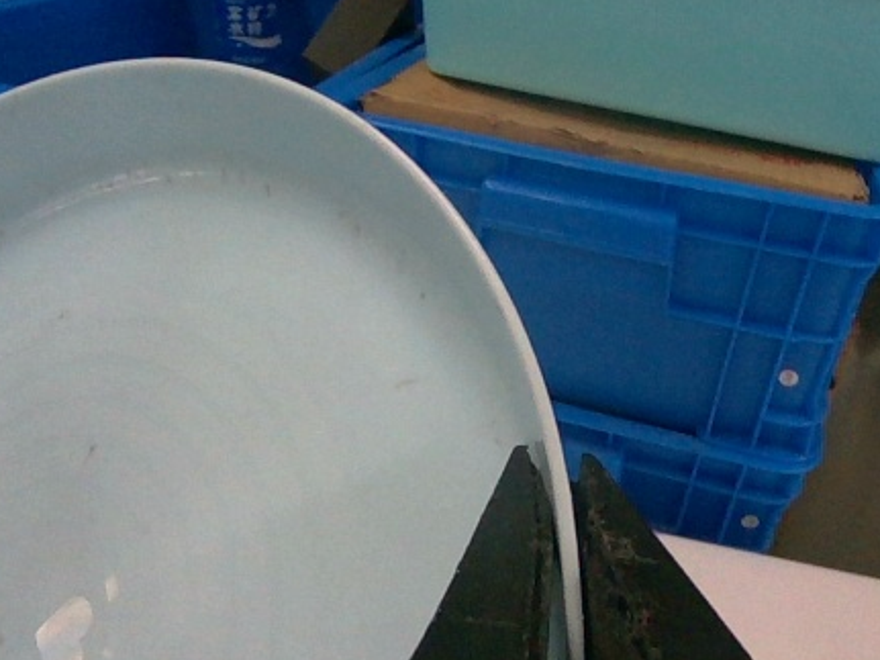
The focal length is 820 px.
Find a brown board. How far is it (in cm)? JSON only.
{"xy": [607, 137], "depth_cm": 47.6}
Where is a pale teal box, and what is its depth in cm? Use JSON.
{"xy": [699, 11], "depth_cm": 44.9}
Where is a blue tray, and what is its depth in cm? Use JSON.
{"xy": [627, 285], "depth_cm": 45.2}
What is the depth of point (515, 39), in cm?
50.0
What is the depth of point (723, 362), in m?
0.457
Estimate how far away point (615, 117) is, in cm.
51.6
